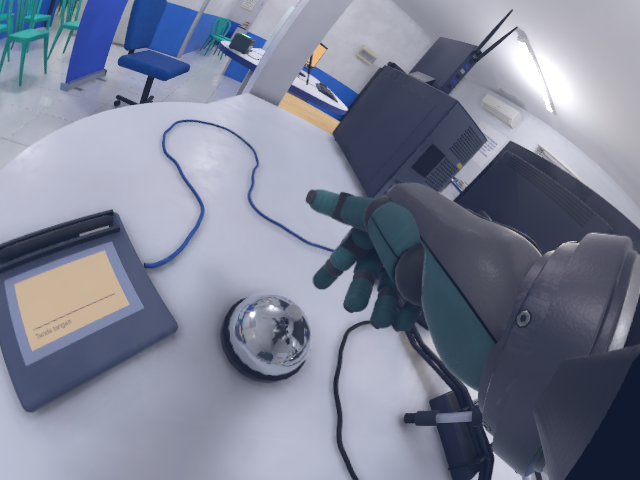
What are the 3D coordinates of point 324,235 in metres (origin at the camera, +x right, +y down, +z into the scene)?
(0.007, -0.007, 0.415)

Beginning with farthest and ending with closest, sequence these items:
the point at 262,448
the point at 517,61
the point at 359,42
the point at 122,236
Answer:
the point at 359,42 → the point at 517,61 → the point at 122,236 → the point at 262,448

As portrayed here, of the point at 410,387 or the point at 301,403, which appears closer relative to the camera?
the point at 301,403

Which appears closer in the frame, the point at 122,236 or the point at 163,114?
the point at 122,236

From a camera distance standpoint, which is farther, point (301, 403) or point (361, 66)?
point (361, 66)

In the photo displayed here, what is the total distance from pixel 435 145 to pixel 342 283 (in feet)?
1.341

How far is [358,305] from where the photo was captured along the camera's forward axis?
137mm

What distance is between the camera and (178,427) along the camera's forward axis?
130mm

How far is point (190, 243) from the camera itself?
251 millimetres

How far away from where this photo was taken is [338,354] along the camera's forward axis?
26.4 cm

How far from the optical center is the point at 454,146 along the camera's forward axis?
0.537m

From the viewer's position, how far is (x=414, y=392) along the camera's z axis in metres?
0.286

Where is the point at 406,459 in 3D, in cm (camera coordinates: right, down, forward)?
(9.9, 25.2, 20.3)

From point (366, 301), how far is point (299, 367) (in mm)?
123

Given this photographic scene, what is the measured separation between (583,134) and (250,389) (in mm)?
3895

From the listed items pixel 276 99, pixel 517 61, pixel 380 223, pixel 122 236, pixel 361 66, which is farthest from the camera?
pixel 361 66

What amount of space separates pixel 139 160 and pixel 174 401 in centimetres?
29.8

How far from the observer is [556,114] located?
6.623 ft

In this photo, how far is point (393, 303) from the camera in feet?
0.457

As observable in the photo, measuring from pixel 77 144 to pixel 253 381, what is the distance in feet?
1.217

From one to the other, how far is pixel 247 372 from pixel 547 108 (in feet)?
13.029

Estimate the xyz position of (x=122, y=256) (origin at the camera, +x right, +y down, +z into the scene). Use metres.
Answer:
(-0.174, 0.015, 0.177)

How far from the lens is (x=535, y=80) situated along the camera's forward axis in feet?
6.121
